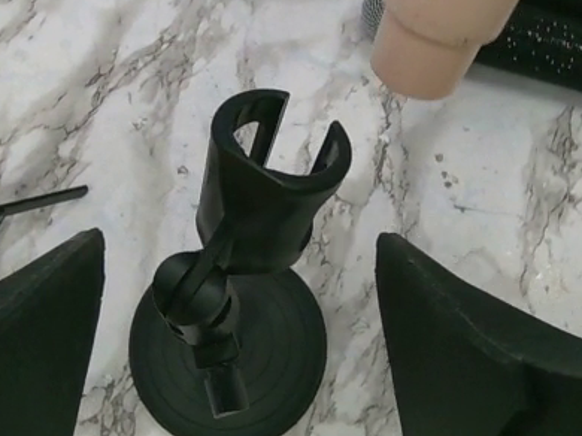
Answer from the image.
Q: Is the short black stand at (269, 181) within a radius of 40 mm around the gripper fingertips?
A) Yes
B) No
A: A)
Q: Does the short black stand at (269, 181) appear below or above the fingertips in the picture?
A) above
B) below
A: A)
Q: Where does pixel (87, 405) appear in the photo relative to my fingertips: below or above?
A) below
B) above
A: A)
